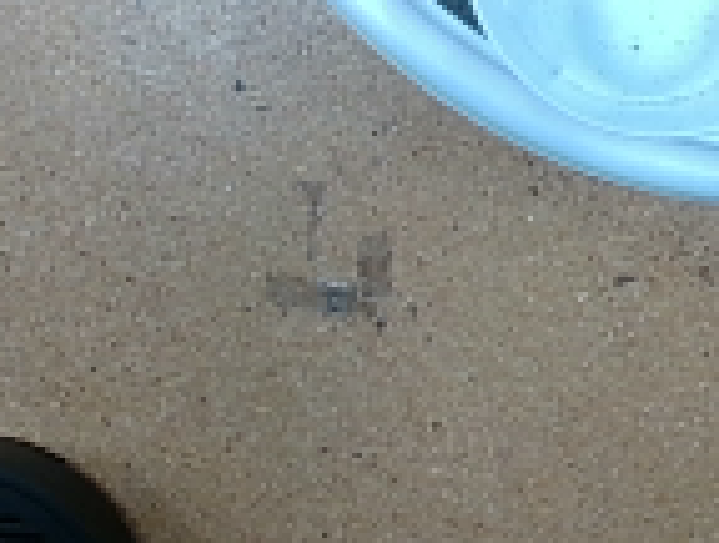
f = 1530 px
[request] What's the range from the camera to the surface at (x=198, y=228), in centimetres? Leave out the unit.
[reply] 55.8
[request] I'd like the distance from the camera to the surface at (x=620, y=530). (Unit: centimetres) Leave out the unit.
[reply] 55.9
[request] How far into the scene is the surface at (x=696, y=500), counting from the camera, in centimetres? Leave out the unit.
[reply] 55.3
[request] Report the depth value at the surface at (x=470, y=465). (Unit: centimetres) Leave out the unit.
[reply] 56.2
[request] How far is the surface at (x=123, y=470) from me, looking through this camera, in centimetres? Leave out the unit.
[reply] 58.1
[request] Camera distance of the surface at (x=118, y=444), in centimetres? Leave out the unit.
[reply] 57.9
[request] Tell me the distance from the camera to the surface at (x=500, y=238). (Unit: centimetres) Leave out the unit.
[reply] 54.3
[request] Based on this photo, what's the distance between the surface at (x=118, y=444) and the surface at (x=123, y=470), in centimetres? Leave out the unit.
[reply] 1.0
